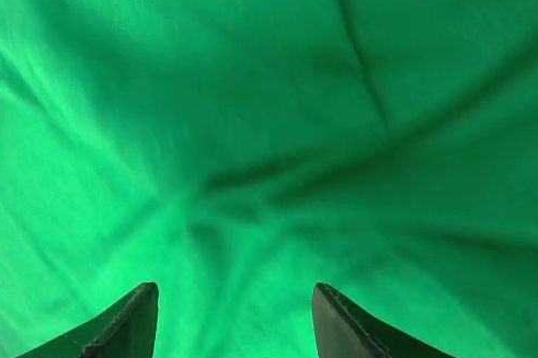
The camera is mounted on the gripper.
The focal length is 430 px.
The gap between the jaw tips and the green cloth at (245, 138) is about 0.054 m.
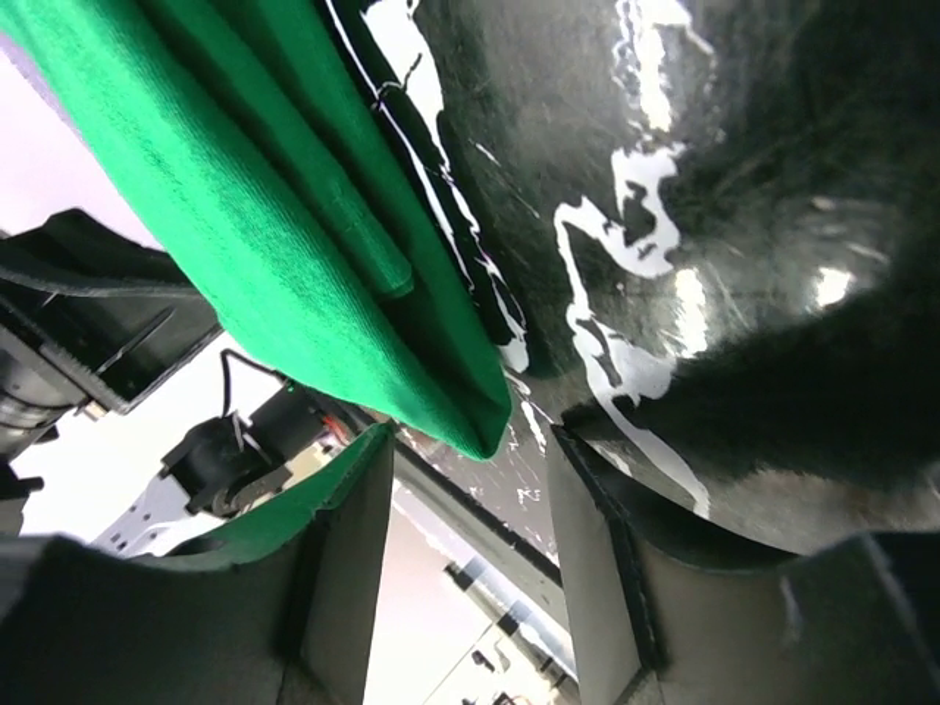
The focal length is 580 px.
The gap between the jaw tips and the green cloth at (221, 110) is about 0.091 m.
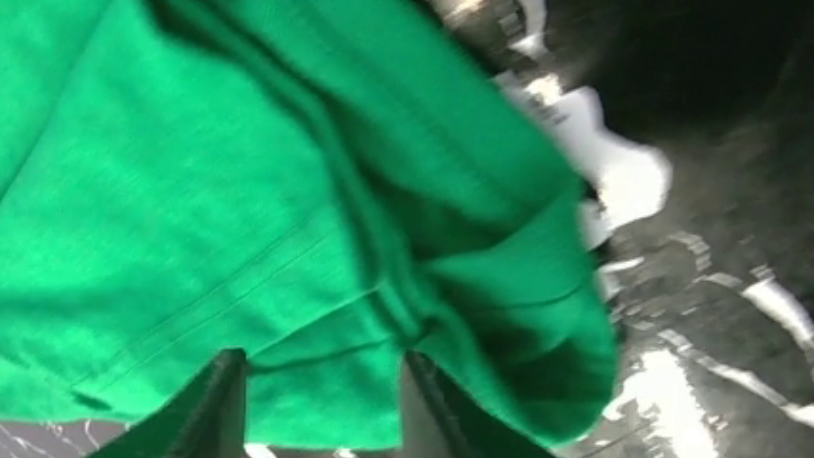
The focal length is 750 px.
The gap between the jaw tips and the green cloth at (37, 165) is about 0.104 m.
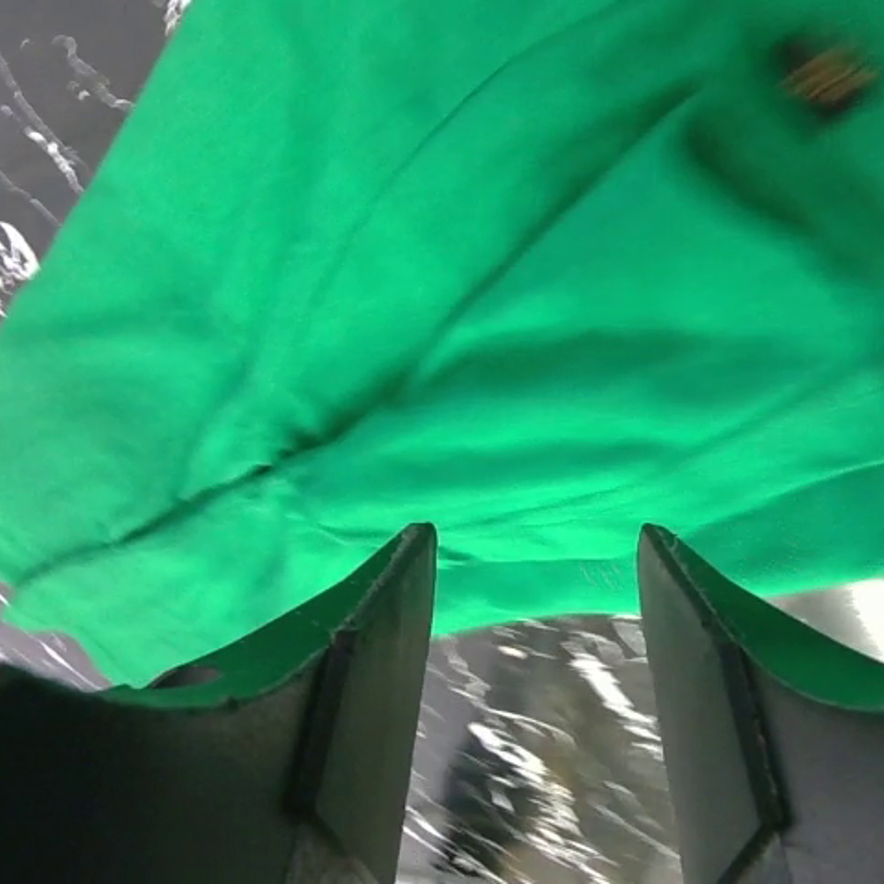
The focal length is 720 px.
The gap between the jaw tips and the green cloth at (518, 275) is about 0.070 m.
